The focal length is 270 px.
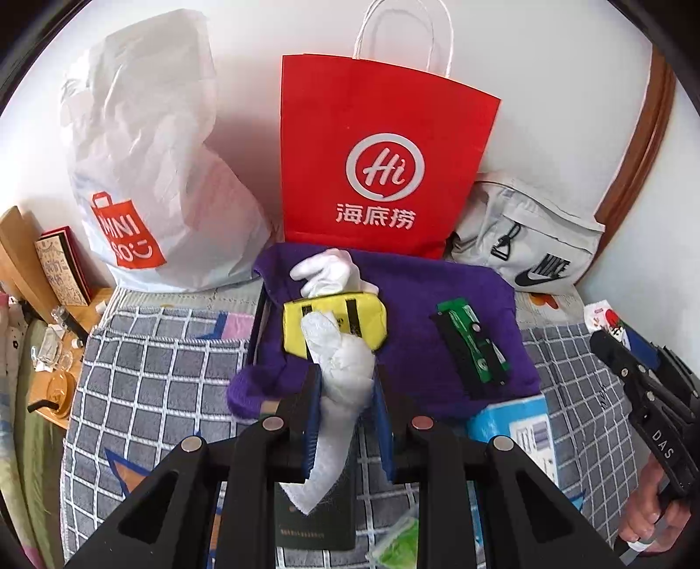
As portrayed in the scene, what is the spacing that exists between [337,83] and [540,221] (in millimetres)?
333

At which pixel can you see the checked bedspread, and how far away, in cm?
[153,385], 23.5 cm

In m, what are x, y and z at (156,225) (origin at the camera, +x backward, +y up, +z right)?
(-0.195, 0.072, -0.174)

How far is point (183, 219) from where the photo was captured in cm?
20.0

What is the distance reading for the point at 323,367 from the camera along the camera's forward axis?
0.116 metres

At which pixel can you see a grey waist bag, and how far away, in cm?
[525, 245], 33.5 cm

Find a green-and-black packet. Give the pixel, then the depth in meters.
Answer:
(473, 346), 0.315 meters

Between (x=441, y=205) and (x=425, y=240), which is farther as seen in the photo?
(x=425, y=240)

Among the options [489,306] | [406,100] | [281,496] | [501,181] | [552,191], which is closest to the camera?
[281,496]

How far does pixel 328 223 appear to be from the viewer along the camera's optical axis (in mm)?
321

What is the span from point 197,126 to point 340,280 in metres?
0.208

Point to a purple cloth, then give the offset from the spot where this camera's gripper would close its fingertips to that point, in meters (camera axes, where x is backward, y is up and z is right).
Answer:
(416,298), offset (-0.224, 0.043, 0.095)

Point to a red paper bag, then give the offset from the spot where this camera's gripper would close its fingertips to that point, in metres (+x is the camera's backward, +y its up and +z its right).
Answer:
(385, 166), offset (-0.129, 0.182, 0.043)

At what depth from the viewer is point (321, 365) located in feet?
0.383

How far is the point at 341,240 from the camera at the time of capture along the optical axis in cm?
34.3

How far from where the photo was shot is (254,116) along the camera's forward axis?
0.284 meters

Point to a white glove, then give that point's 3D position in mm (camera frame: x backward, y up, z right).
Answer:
(328, 272), at (-294, 35, -19)

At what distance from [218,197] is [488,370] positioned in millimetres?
364

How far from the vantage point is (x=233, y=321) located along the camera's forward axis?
11.90 inches

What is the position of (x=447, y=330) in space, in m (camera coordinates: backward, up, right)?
(-0.327, -0.034, 0.130)

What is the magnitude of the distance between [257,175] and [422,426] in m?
0.394

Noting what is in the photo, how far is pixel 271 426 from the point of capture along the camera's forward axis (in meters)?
0.074

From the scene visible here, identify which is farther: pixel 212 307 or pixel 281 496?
pixel 212 307
